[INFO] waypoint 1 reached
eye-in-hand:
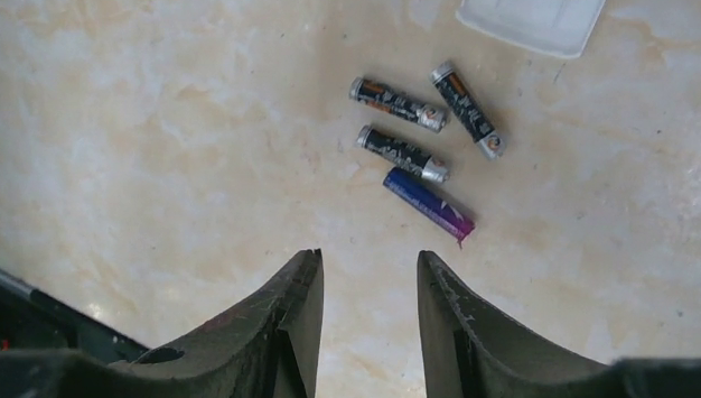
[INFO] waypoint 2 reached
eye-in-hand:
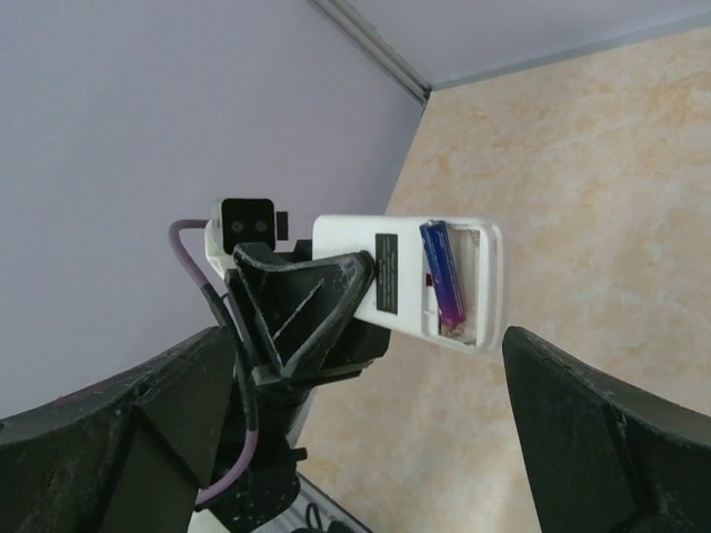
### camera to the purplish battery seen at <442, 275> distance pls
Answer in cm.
18.9 cm

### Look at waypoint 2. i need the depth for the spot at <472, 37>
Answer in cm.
76.0 cm

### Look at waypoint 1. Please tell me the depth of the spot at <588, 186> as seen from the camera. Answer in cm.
18.5 cm

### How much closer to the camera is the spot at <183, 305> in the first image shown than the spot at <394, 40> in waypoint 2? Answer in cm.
53.9 cm

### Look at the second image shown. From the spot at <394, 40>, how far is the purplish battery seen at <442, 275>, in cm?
76.9 cm

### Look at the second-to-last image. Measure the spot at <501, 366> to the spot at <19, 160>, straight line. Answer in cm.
36.1 cm

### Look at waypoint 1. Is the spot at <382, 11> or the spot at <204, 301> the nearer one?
The spot at <382, 11>

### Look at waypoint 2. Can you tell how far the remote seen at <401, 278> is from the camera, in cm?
21.4 cm

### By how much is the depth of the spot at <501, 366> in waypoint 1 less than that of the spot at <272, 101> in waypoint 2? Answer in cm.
70.9 cm

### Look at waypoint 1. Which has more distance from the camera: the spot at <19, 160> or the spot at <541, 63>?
The spot at <19, 160>

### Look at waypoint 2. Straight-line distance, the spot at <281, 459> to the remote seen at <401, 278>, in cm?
21.3 cm

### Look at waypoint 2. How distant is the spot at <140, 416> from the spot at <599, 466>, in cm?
8.5 cm

